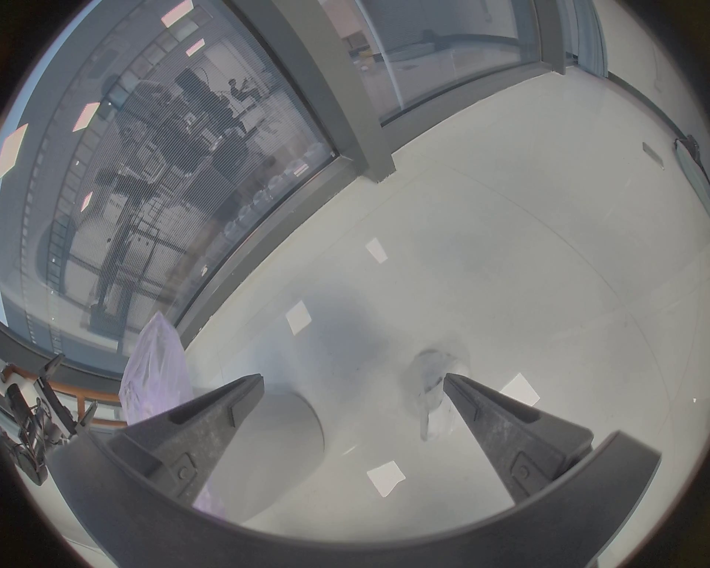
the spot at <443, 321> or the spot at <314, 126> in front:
the spot at <443, 321>
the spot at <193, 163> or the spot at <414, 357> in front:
the spot at <414, 357>
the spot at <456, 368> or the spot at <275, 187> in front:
the spot at <456, 368>
